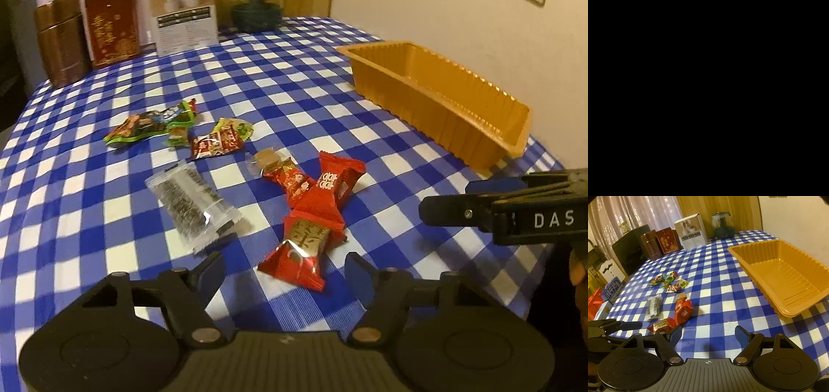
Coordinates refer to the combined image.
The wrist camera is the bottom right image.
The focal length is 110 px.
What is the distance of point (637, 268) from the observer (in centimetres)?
84.7

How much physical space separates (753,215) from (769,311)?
680mm

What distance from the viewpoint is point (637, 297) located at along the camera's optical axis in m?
0.367

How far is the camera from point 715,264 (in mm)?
379

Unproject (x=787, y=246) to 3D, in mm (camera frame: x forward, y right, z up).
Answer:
(258, 251, 171)

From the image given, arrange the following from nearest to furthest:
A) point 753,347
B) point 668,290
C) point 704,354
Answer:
point 753,347 → point 704,354 → point 668,290

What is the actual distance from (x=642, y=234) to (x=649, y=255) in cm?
35.3

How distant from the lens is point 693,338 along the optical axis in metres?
0.201

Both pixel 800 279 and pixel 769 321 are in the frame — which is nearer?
pixel 769 321

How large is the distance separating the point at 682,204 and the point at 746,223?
42.6 cm

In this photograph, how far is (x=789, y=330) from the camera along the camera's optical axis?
156mm

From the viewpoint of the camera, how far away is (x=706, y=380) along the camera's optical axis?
43 millimetres

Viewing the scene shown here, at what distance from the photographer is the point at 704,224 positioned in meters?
0.587

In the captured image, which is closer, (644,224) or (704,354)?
(704,354)

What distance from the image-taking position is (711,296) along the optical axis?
27.0 cm

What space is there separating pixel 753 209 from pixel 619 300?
0.908 meters

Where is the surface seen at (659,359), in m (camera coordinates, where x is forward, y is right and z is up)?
(0.055, -0.028, -0.034)
